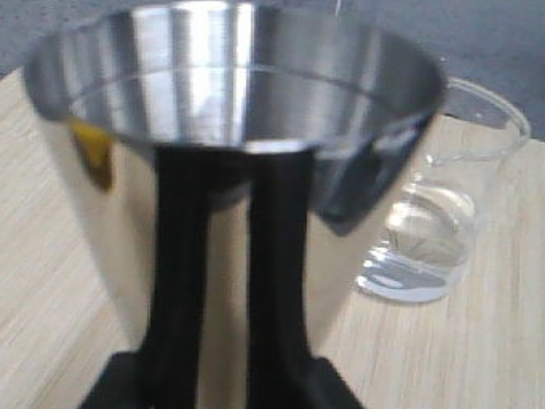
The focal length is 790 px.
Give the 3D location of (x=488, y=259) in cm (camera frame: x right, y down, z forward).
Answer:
(7.6, 1.9, 28.7)

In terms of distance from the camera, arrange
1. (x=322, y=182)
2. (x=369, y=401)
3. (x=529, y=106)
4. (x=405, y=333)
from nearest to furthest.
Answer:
(x=322, y=182) < (x=369, y=401) < (x=405, y=333) < (x=529, y=106)

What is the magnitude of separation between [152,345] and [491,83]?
40.3 cm

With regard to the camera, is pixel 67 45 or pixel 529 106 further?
pixel 529 106

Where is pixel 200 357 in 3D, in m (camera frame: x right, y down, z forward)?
(-0.008, 0.018, 0.093)

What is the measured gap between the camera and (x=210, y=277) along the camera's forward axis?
8.3 cm

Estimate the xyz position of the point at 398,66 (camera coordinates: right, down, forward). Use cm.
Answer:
(1.5, -1.7, 9.7)

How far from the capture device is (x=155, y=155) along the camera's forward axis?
7.1 centimetres

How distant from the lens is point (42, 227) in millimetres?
257

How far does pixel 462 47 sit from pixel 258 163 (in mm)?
454

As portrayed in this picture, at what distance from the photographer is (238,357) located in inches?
3.66

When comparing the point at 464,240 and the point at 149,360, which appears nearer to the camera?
the point at 149,360

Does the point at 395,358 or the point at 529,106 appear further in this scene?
the point at 529,106

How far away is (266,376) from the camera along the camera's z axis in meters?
0.097

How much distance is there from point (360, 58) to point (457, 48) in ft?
1.371

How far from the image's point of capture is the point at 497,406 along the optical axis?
0.230 m

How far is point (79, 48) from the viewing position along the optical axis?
100 mm

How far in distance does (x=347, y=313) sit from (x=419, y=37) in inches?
11.72

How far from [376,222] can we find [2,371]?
0.149 m

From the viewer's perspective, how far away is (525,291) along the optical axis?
0.276m

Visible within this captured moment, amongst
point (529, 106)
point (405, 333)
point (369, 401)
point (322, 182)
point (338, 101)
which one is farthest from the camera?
point (529, 106)

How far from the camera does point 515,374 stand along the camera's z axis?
0.242 m

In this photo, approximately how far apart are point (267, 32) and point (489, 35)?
1.467 ft
